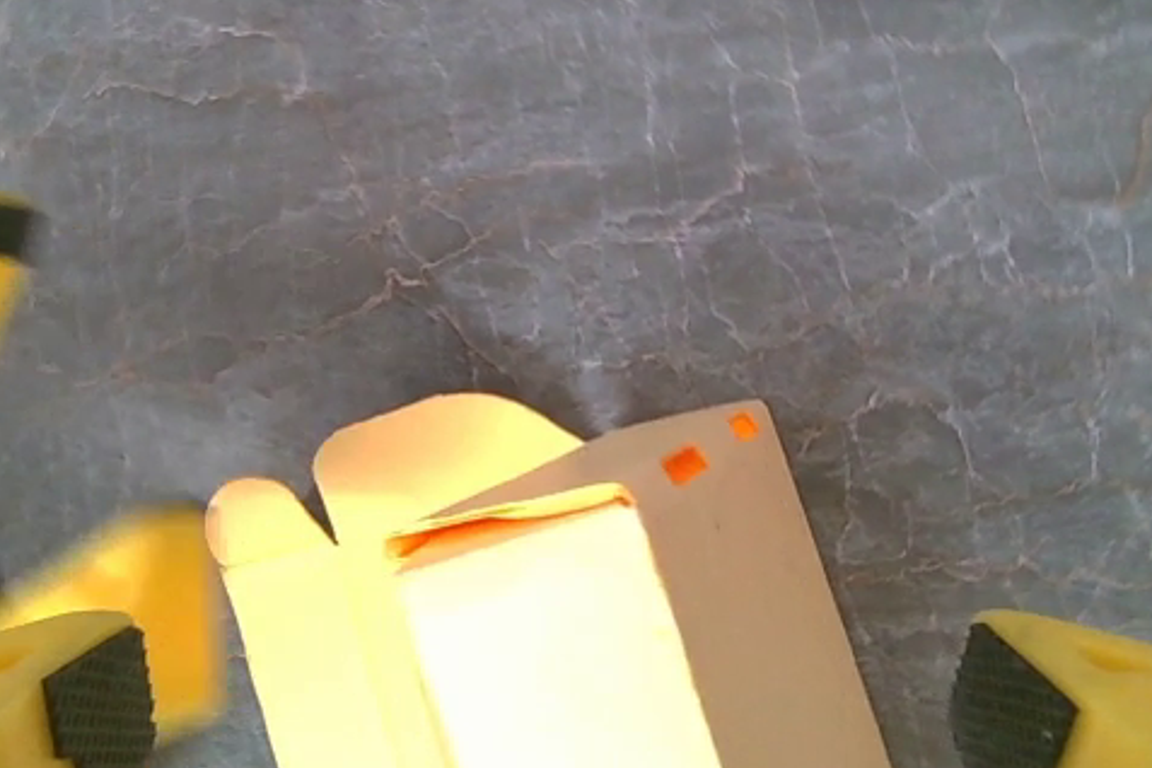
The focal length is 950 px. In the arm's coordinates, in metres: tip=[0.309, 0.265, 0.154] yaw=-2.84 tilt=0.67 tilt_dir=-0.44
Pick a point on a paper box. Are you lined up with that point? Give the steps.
Paper box: at (561, 662)
Spot straight below the gripper: (691, 558)
Gap right in the image ≈ -0.015 m
Gap up in the image ≈ -0.015 m
Image right, in the arm's axes = (cos(yaw), sin(yaw)) = (cos(-2.84), sin(-2.84)) = (-0.955, -0.297)
Image up, in the arm's axes = (-sin(yaw), cos(yaw)) = (0.297, -0.955)
Move = gap right × image right + gap up × image up = -0.015 × (-0.955, -0.297) + (-0.015) × (0.297, -0.955) = (0.010, 0.019) m
New position = tip + move = (0.309, 0.265) + (0.010, 0.019) = (0.319, 0.284) m
Distance to move = √(0.010² + 0.019²) = 0.021 m
Lined up (within 0.02 m)? 0.021 ≥ 0.02, so no
